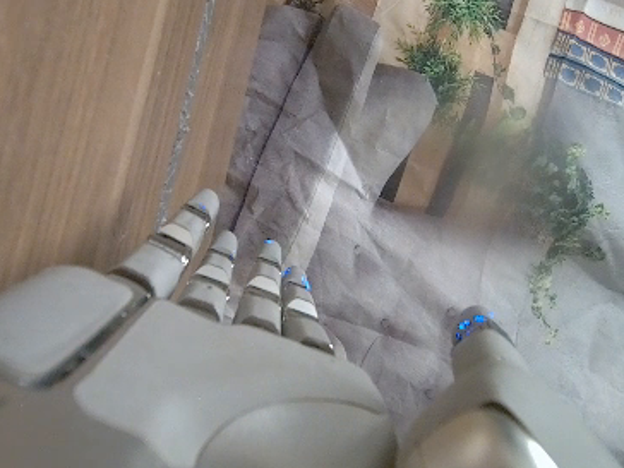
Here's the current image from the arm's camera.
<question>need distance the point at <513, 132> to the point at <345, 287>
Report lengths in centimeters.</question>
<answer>~30.3 centimeters</answer>
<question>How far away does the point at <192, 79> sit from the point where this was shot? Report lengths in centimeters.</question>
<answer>~26.4 centimeters</answer>
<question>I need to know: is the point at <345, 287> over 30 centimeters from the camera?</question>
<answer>yep</answer>
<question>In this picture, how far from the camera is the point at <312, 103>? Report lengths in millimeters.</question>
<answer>~552 millimeters</answer>
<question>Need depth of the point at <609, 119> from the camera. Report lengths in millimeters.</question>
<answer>~570 millimeters</answer>
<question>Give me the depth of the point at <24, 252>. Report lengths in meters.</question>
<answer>~0.122 meters</answer>
